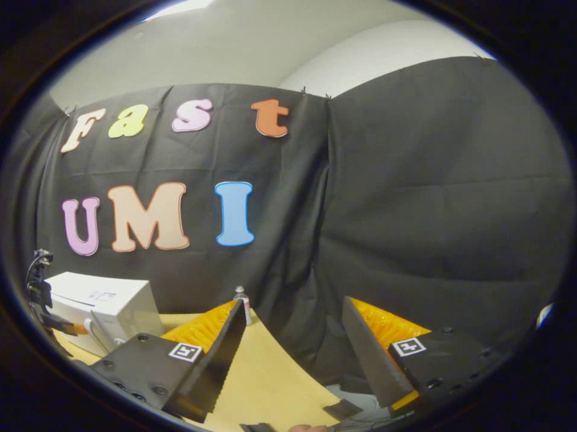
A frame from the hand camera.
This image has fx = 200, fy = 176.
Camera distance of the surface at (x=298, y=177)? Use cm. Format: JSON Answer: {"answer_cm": 90.9}
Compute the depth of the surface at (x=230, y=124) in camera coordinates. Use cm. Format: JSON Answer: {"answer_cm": 84.0}
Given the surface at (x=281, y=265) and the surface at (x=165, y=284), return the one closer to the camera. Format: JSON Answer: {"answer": "surface at (x=165, y=284)"}
